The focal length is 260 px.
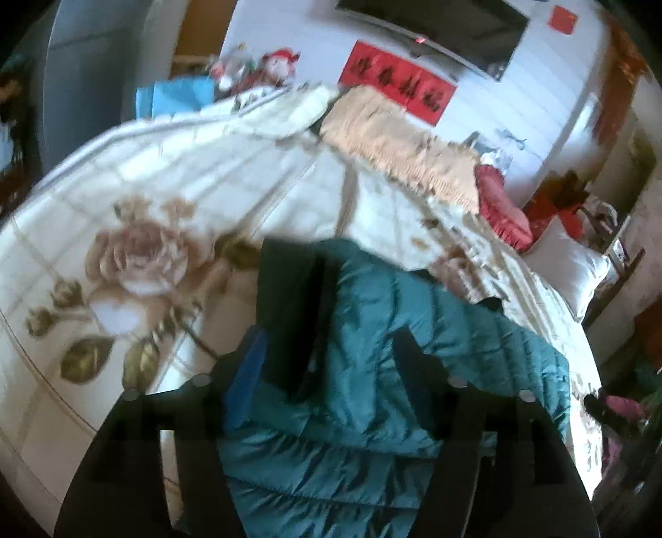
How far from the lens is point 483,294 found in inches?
15.40

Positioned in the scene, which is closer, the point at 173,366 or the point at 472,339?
the point at 173,366

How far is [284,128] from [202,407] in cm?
79.5

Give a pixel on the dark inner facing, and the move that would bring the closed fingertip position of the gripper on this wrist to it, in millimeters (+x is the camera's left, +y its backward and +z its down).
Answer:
[289,315], offset (28, -58, -2)

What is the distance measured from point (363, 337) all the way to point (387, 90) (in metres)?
1.146

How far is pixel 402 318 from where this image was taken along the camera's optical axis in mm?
179

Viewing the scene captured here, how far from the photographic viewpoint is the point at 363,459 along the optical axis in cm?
14.6

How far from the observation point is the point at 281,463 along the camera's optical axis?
129 mm

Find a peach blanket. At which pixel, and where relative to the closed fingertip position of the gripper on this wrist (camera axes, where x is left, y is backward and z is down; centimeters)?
[397, 137], offset (-25.2, -66.7, -51.2)

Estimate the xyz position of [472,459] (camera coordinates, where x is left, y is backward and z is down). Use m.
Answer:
(-0.035, -0.041, 0.045)

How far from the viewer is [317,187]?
17.63 inches

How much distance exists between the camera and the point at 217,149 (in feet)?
1.436

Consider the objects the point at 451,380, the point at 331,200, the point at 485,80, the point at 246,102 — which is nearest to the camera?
the point at 451,380

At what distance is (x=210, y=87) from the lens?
24.35 inches

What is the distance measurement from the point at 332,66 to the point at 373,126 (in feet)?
1.408

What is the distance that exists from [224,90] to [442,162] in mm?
865

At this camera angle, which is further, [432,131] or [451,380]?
[432,131]

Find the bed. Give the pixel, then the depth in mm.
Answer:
[144,199], 284 mm

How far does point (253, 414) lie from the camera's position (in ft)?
0.475

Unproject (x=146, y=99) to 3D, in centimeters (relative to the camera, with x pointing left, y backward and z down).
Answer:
(60.8, -54.4, -57.7)

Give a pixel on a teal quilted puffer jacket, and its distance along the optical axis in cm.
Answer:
(362, 345), 15.5 cm
